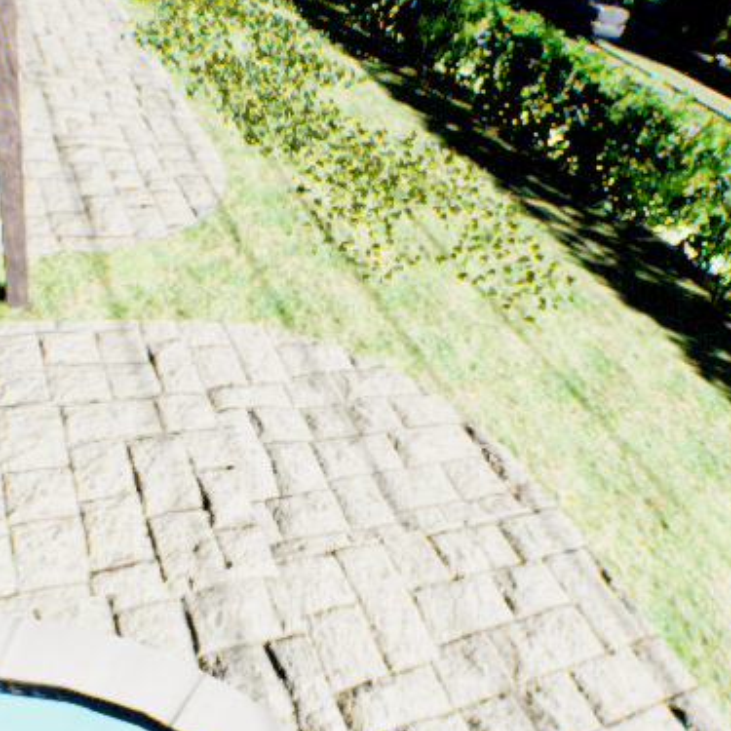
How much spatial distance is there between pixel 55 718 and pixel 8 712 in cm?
26

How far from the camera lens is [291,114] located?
10.2m

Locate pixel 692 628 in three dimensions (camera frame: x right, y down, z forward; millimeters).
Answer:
(2335, 1926, 4604)

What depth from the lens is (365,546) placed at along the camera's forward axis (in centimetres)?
414

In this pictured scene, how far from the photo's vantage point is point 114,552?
3.45m

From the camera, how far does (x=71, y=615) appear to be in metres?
3.07

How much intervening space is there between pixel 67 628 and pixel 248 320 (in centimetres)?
329

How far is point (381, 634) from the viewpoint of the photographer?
366 centimetres

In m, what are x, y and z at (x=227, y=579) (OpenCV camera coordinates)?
(-0.84, 1.31, 3.57)

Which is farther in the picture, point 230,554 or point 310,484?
point 310,484

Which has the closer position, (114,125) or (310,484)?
(310,484)

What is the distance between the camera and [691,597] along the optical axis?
4.85 meters

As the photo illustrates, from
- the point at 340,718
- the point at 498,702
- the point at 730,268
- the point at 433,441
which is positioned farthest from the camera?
the point at 730,268

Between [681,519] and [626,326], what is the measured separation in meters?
3.22

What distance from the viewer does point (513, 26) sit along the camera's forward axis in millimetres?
12173

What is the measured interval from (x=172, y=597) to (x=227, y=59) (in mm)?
10493

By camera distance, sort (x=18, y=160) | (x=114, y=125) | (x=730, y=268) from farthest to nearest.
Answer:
(x=730, y=268), (x=114, y=125), (x=18, y=160)

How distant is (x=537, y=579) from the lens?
14.6ft

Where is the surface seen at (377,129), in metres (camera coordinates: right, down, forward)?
(0.11, -3.83, 11.06)

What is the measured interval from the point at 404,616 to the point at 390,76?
12.6 m

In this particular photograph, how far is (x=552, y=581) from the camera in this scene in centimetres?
448

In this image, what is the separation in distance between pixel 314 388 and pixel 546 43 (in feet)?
30.0
